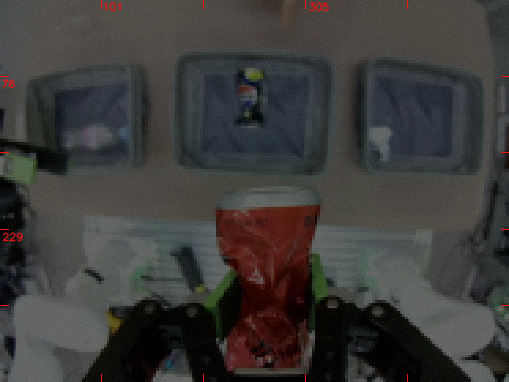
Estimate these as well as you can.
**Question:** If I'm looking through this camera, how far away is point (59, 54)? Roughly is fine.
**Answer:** 539 mm

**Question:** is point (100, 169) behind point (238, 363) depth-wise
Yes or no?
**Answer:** yes

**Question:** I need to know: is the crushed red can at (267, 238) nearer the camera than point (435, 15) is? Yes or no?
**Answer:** yes

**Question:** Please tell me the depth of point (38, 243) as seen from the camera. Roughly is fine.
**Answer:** 1704 mm

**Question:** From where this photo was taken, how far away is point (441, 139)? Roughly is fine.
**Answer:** 555 mm

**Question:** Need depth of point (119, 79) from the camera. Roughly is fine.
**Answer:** 546 mm

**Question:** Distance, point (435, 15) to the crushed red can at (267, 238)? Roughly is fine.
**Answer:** 700 mm

